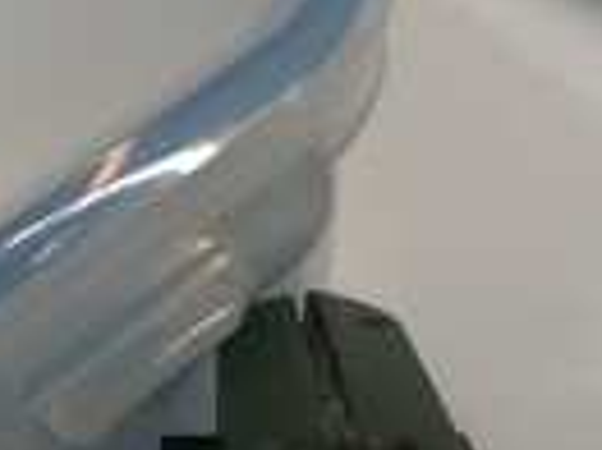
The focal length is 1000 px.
1. Pixel (x=471, y=80): more than 10 inches from the lens or not?
A. Yes
B. No
B
2. How far from pixel (x=457, y=94) is pixel (x=475, y=135)?
0.3 inches
3. Depth of pixel (x=516, y=20) from the viewer?
A. 13.1 inches
B. 6.4 inches
C. 3.2 inches
D. 1.6 inches
B
4. How far away does pixel (x=457, y=94) sit from the point where this was shot?
A. 6.2 inches
B. 4.2 inches
C. 2.8 inches
A
5. Which is the far one, pixel (x=11, y=130) or pixel (x=388, y=443)?
A. pixel (x=11, y=130)
B. pixel (x=388, y=443)
A
6. which one is more distant pixel (x=475, y=135) or pixel (x=356, y=410)
A. pixel (x=356, y=410)
B. pixel (x=475, y=135)
B
7. If you stretched a string from pixel (x=356, y=410) straight to pixel (x=516, y=20), how long would it be?
A. 1.7 inches
B. 3.7 inches
B
